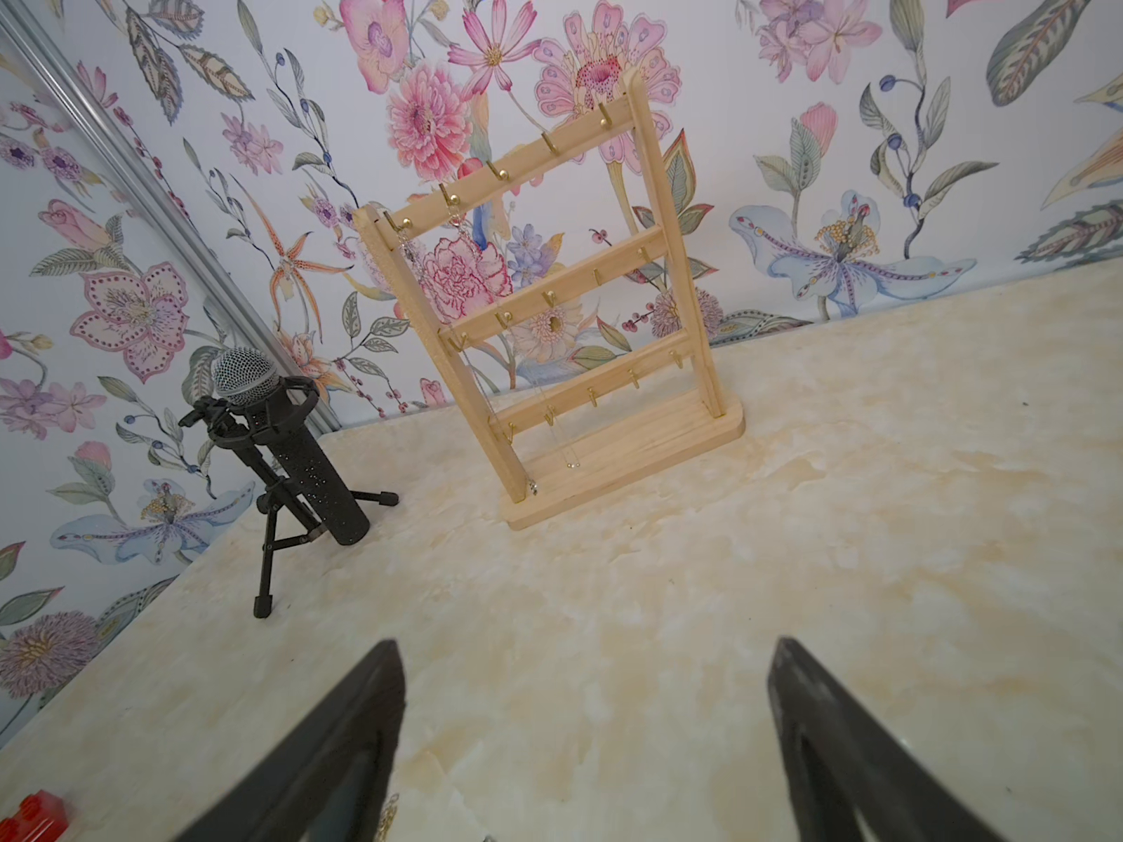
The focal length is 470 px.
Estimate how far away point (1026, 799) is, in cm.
19.3
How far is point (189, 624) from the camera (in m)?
0.555
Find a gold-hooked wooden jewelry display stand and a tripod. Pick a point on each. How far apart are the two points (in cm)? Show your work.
Gold-hooked wooden jewelry display stand: pixel (696, 422), depth ≈ 44.8 cm
Tripod: pixel (233, 436), depth ≈ 43.8 cm
Offset across the image ≈ 43.3 cm
Depth offset = 44.8 − 43.8 = 1.0 cm
Straight-line distance = √(offset across the image² + depth offset²) = √(43.3² + 1.0²) = 43.3 cm
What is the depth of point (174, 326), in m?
0.742
